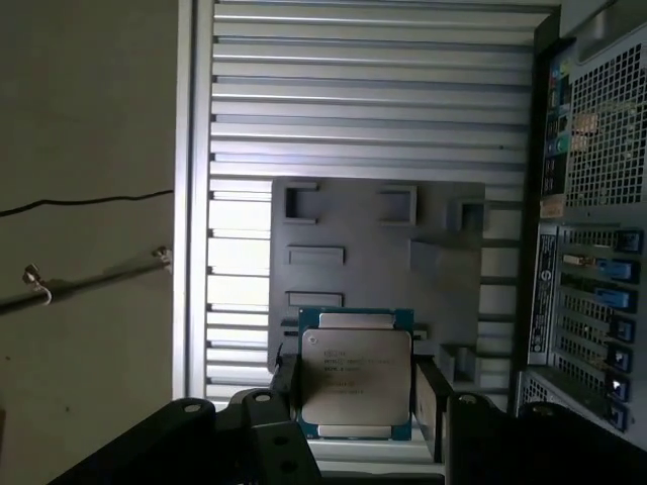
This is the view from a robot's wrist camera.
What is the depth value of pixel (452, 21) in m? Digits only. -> 0.401
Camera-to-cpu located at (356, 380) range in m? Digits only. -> 0.156
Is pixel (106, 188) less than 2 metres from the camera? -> yes
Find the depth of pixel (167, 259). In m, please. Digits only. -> 0.916
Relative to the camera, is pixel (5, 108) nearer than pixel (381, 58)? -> no
